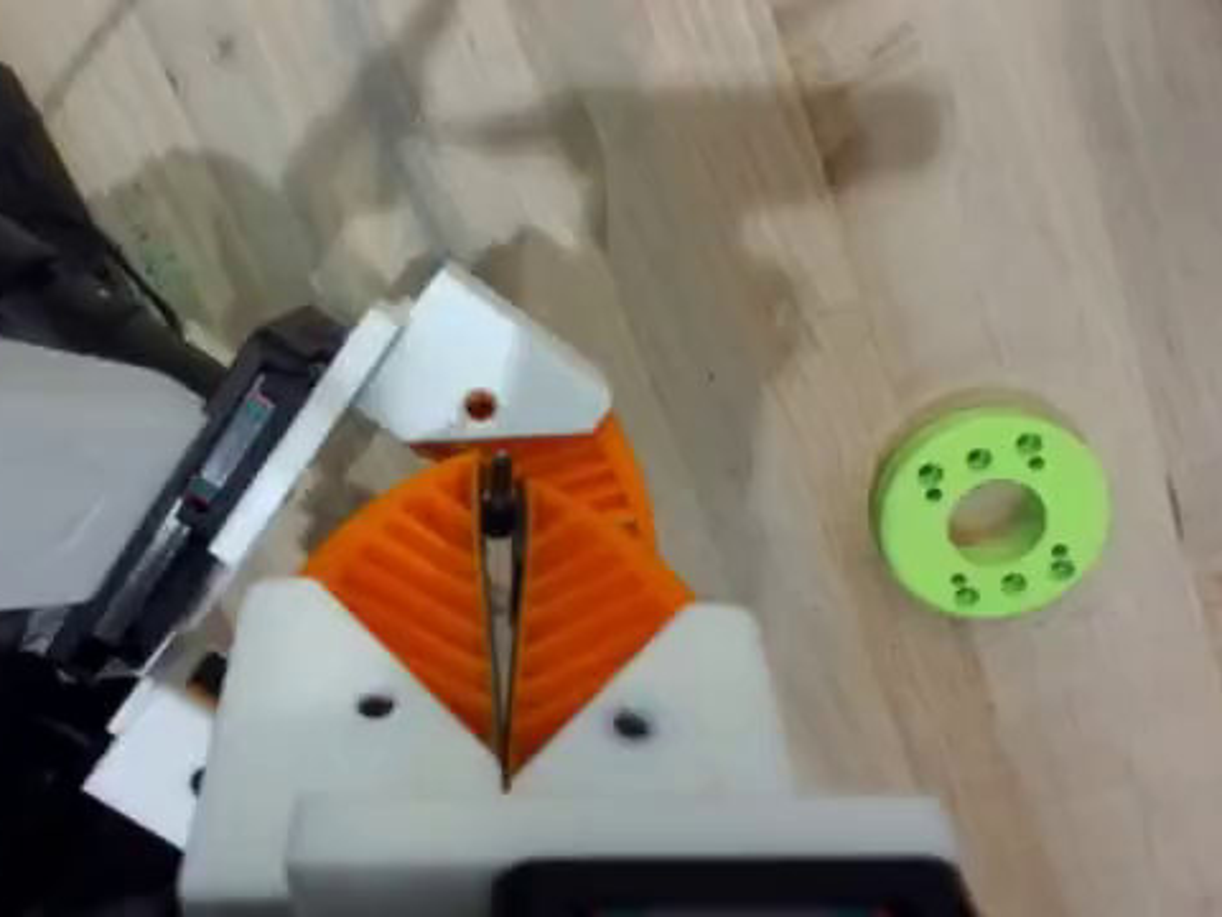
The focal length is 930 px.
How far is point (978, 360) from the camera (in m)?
0.379
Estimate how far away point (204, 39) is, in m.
0.372
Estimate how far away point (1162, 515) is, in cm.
39.0
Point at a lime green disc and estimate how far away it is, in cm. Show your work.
Position in the image: (991, 482)
Endpoints: (874, 513), (1108, 513)
Apparent span = 1108 − 874 = 234 px
Real span ≈ 9.0 cm
Distance = focal length × real span / apparent span = 930 × 9.0 / 234 = 35.8 cm
